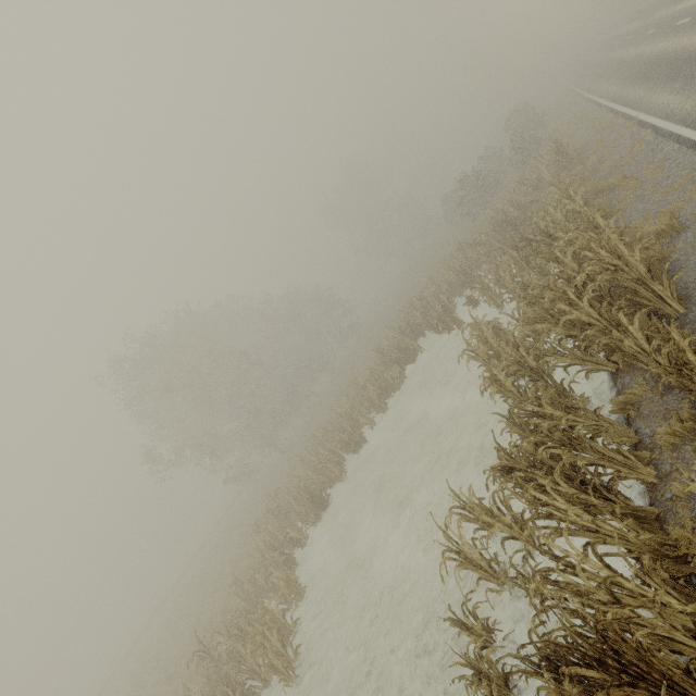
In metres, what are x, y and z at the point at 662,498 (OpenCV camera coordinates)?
(4.01, 1.92, 4.43)

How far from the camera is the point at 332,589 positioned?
1133 cm

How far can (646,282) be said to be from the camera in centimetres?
585

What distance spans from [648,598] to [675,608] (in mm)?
585

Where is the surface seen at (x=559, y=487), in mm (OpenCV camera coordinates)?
(2999, 1981, 4934)

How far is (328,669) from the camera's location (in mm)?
8805

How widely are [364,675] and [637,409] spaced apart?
7907 mm

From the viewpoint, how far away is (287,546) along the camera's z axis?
14.7m

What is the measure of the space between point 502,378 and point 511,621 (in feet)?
14.9

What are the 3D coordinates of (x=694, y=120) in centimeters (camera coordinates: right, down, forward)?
(943, -620, 948)

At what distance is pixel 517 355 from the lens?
326 inches

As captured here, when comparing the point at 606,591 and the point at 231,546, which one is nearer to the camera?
the point at 606,591

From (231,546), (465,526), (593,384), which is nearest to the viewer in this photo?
(593,384)

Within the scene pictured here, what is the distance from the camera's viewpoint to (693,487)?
3879mm

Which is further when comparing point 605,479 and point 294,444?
point 294,444

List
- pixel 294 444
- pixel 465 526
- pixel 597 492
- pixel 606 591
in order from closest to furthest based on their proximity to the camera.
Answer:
pixel 606 591 → pixel 597 492 → pixel 465 526 → pixel 294 444

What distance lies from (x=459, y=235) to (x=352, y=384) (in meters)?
19.7

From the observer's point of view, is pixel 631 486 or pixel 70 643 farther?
pixel 70 643
